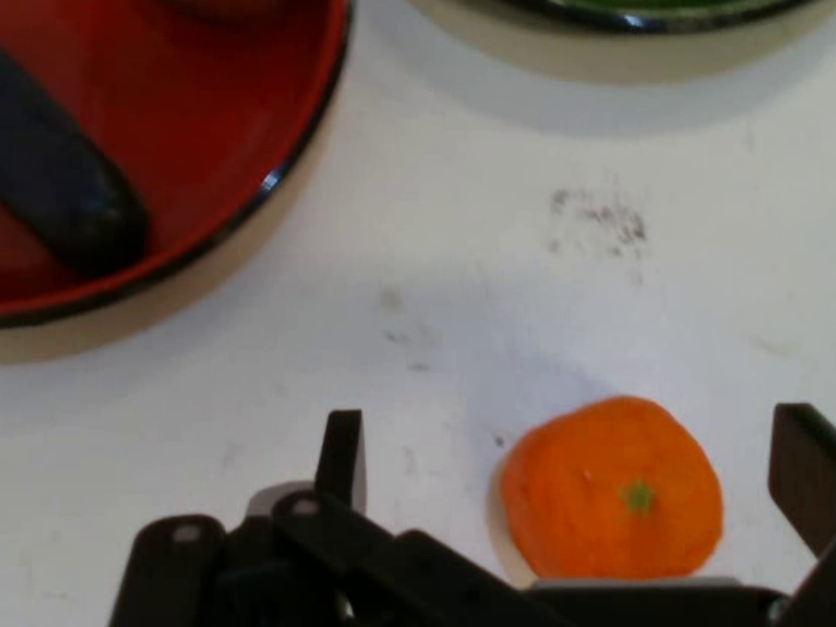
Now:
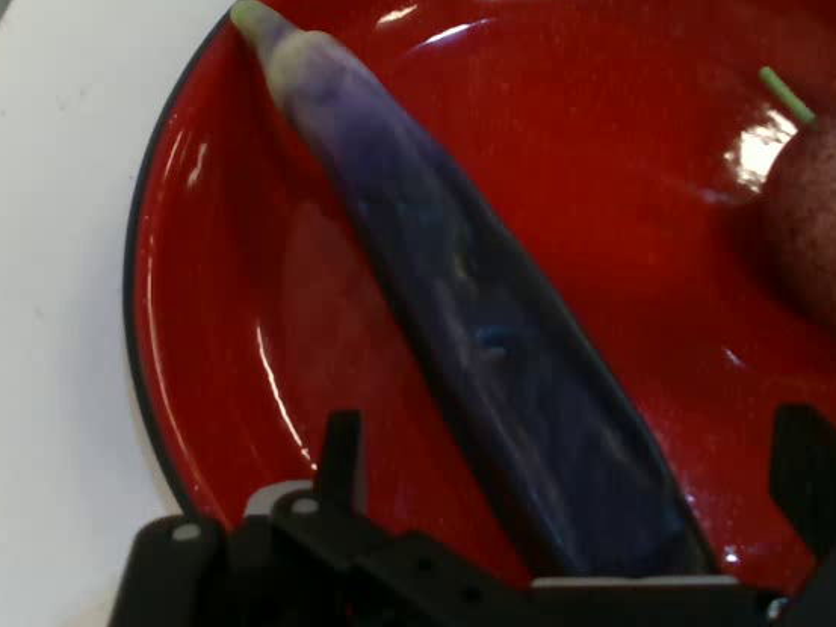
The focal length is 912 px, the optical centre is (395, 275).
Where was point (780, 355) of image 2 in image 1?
[199, 51]
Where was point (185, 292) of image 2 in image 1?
out of view
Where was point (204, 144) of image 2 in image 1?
out of view
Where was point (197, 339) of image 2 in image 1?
out of view
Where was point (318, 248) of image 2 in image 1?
out of view
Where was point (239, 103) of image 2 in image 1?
out of view
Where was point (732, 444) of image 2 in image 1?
[173, 119]
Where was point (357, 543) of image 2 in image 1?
on the gripper
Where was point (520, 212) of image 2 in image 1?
[0, 5]
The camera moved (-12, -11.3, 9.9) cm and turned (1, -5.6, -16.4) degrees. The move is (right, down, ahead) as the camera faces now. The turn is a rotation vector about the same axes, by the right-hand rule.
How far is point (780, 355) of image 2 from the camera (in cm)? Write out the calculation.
Match in image 1: (199, 51)
Lens distortion: small
Without the rotation = (199, 51) rotated by (-1, 5.6, 16.4) degrees = (357, 37)
Disparity in x = 357 − 780 = -423 px
Pixels from centre = 357 − 395 = -38 px
Depth = (focal length × move right − pixels from centre × move ahead) / disparity = (912 × (-12) − (-38) × 9.9) / (-423) = (-10944 − (-376.2)) / (-423) = -10567.8 / (-423) = 25.0 cm
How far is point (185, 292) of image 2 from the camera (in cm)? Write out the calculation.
Match in image 1: out of view, so can't triangulate
Estimated depth ≈ 24.9 cm
